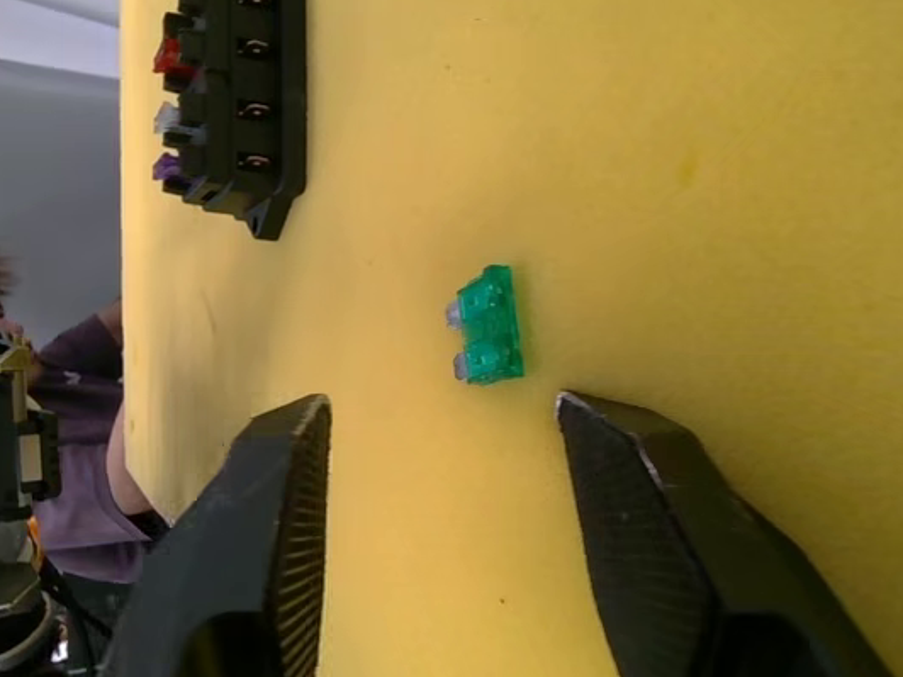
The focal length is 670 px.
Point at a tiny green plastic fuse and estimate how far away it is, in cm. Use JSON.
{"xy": [482, 313], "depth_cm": 11.0}
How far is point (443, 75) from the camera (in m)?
0.12
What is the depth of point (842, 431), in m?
0.07
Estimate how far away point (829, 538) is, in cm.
6.7
